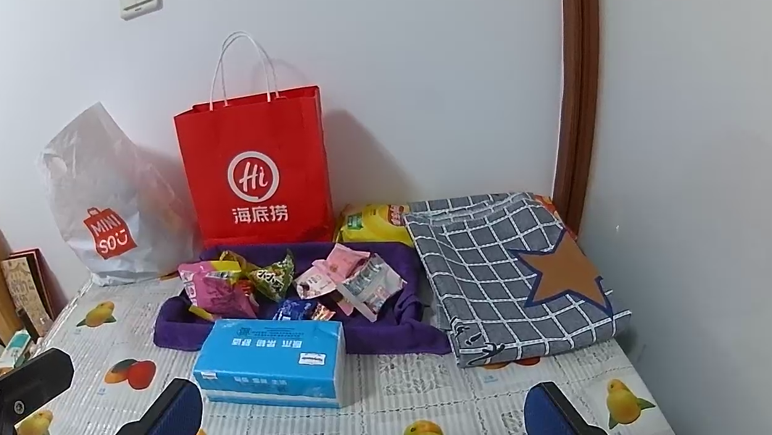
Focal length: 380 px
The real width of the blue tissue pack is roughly 9 centimeters.
